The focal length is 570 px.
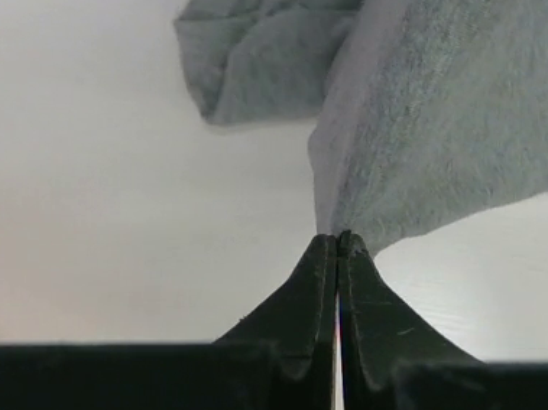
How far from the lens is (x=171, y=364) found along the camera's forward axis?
0.115 feet

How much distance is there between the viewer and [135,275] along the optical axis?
1.170 feet

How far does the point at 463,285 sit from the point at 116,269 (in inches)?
8.22

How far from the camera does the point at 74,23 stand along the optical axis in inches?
12.60

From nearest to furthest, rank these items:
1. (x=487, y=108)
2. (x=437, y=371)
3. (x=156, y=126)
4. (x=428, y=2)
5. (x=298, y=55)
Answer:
1. (x=437, y=371)
2. (x=428, y=2)
3. (x=487, y=108)
4. (x=298, y=55)
5. (x=156, y=126)

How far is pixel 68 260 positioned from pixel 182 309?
0.076m

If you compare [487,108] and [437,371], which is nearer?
[437,371]

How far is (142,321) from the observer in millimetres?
365

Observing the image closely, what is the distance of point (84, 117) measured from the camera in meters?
0.334

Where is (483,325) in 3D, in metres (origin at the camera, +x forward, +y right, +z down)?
(0.328, 0.125, 0.072)

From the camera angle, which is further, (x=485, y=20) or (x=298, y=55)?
(x=298, y=55)

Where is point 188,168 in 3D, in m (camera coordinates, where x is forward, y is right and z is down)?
(0.332, -0.048, -0.022)

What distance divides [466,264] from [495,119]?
0.090m

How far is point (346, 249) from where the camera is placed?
0.426 ft

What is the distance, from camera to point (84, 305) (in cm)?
36.9

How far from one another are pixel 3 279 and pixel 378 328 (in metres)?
0.342

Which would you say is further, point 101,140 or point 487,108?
point 101,140

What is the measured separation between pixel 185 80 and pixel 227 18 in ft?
0.137

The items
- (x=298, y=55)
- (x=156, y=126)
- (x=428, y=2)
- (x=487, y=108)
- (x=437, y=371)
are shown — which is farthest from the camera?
(x=156, y=126)

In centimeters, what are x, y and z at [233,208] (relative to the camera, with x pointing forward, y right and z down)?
(33.4, -2.3, 0.2)

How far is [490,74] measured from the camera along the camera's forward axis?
26.0 cm

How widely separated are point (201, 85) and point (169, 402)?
0.296 metres

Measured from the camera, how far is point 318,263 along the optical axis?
120 millimetres
